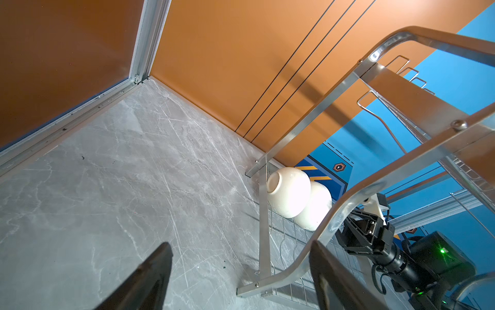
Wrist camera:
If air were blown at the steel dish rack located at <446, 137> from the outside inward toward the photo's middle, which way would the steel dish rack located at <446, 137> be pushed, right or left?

left

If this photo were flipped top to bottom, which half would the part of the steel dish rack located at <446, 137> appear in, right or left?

right

